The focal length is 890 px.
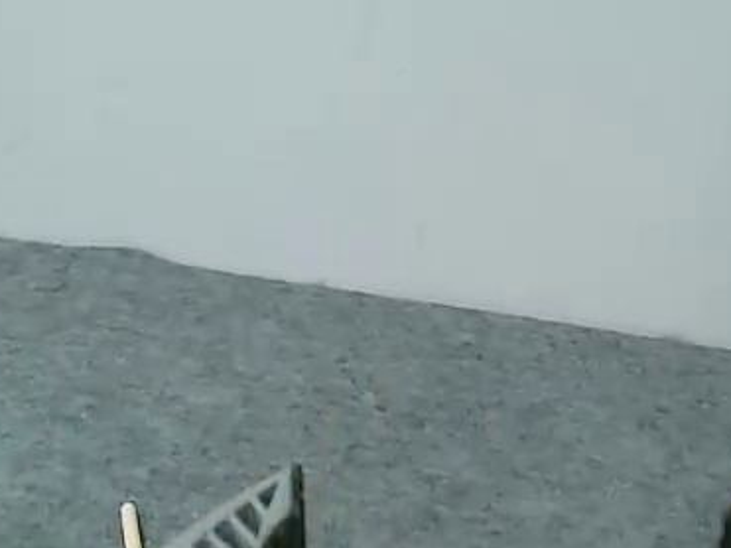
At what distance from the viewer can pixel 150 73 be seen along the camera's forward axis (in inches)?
18.13

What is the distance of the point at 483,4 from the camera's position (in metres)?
0.443

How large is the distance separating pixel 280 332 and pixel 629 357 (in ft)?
0.655

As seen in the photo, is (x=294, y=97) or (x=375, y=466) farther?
(x=294, y=97)

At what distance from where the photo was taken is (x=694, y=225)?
499 millimetres

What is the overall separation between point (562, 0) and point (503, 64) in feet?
0.130

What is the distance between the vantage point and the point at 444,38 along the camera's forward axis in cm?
45.1

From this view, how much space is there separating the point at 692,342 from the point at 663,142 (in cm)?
13.1

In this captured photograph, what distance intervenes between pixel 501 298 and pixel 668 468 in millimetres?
144

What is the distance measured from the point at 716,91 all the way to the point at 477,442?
219 millimetres

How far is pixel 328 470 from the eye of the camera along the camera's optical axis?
378mm

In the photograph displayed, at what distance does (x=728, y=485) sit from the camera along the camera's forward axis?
1.368ft

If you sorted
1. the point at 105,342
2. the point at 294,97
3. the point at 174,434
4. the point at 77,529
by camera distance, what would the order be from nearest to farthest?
the point at 77,529
the point at 174,434
the point at 105,342
the point at 294,97

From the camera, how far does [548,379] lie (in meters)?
0.469

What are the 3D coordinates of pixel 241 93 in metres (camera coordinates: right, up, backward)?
(-0.063, 0.091, -0.464)

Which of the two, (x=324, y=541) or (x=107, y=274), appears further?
(x=107, y=274)

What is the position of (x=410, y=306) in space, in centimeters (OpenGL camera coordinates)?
(2.6, -1.9, -50.7)

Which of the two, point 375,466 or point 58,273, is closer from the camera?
point 375,466

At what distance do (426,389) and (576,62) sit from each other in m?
0.181

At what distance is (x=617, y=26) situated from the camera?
0.448 meters

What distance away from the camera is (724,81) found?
0.461 m

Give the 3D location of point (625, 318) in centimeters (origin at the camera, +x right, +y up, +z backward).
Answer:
(15.5, -2.6, -52.8)

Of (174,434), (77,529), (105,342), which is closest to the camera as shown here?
(77,529)
